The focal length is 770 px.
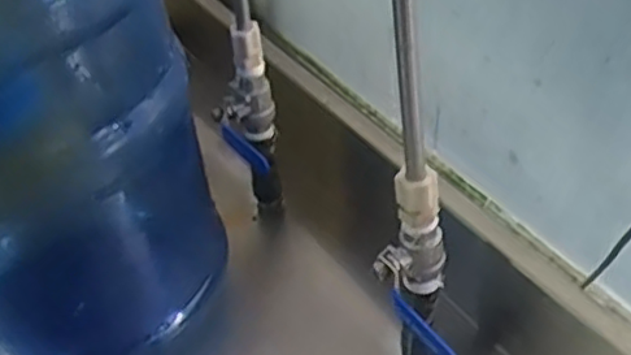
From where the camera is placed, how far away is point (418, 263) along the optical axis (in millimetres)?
539

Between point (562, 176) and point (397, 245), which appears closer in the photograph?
point (397, 245)

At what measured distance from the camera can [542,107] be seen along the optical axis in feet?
2.026

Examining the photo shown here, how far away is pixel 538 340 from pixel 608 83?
0.670 feet

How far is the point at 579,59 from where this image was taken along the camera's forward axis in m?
0.558

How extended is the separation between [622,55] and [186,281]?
36.0 centimetres

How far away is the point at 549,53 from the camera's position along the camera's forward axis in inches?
23.03

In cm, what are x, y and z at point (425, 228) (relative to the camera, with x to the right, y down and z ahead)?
(7.4, 3.4, 52.1)

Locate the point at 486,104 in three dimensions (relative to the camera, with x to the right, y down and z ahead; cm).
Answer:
(14.8, -6.3, 68.0)

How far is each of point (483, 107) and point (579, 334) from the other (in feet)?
0.701

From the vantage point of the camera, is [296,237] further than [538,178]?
Yes

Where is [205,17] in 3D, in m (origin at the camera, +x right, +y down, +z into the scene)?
(-0.153, -0.221, 1.080)

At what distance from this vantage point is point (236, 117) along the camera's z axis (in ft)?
2.294

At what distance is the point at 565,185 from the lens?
0.624 m

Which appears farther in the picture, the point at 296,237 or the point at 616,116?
the point at 296,237

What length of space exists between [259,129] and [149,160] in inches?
8.02

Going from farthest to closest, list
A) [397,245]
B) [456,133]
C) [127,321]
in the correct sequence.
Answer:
[456,133]
[127,321]
[397,245]

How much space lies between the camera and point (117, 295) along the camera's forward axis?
582mm

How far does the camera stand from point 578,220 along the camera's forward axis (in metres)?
0.623

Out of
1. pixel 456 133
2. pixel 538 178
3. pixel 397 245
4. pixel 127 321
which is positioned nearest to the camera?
pixel 397 245

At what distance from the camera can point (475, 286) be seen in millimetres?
644

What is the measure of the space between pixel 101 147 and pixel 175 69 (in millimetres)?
82

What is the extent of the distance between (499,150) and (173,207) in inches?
11.61
